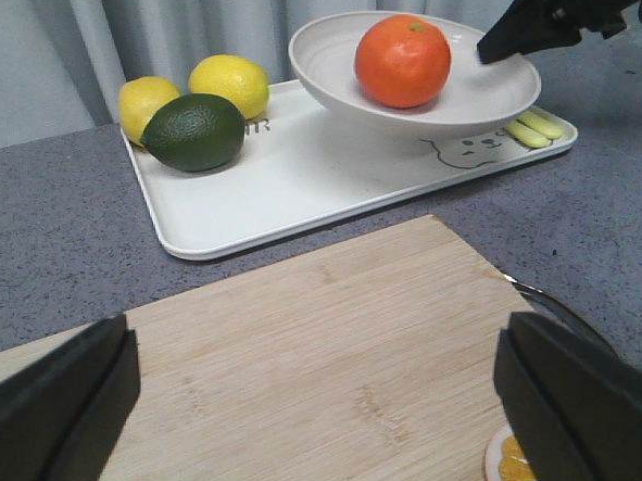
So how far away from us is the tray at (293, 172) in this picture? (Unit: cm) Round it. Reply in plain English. The tray at (293, 172) has a depth from the camera of 46 cm.
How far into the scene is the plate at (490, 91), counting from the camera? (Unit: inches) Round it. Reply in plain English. From where the picture was taken, the plate at (490, 91) is about 17 in away.
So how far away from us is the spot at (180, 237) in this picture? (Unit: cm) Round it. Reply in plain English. The depth of the spot at (180, 237) is 39 cm.
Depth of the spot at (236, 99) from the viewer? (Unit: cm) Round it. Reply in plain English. The range from the camera to the spot at (236, 99) is 51 cm.
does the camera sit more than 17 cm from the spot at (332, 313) yes
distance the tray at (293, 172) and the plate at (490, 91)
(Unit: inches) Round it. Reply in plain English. Taking depth into account, the tray at (293, 172) and the plate at (490, 91) are 7 in apart.
